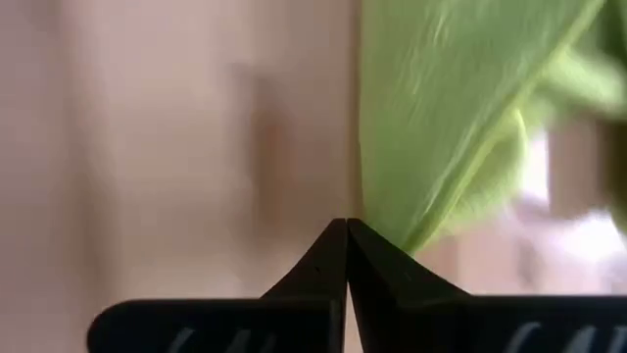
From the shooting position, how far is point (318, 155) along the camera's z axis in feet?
0.380

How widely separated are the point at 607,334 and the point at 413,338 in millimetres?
24

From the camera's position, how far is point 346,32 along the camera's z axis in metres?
0.113

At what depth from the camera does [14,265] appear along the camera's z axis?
0.093 meters

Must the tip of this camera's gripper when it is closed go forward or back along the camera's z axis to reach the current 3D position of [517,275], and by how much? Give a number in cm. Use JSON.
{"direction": "forward", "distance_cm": 4.1}

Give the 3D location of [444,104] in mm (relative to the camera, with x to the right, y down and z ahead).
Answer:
(48, -28, 122)

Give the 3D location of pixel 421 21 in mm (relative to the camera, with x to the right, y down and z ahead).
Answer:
(38, -58, 116)

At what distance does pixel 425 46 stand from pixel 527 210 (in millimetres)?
91

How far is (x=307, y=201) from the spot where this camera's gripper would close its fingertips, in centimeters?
1.9

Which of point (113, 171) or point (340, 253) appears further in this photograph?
point (113, 171)

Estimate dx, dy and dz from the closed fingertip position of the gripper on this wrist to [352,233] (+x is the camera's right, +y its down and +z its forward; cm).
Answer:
(-0.1, -0.3, -1.9)

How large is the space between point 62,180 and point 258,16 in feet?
0.260

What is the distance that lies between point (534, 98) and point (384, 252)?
10.9 centimetres

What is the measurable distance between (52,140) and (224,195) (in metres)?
0.052

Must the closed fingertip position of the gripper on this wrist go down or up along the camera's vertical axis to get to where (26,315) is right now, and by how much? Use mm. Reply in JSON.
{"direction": "down", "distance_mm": 23}

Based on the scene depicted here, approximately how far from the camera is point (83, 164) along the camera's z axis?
3.75 inches

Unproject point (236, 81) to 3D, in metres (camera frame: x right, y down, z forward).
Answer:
(-0.027, -0.032, 0.105)

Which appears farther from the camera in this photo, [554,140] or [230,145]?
[554,140]

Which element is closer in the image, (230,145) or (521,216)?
(230,145)

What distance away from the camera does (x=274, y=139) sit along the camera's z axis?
11.1 cm

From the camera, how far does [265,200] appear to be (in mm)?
112

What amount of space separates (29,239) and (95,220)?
0.018 m

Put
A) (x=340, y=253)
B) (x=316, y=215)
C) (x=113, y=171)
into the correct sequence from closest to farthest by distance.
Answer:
(x=340, y=253)
(x=113, y=171)
(x=316, y=215)

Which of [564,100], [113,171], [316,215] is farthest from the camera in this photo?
[564,100]

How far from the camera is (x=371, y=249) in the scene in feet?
0.262

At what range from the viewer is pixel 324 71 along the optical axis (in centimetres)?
11.3

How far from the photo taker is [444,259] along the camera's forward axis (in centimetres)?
13.8
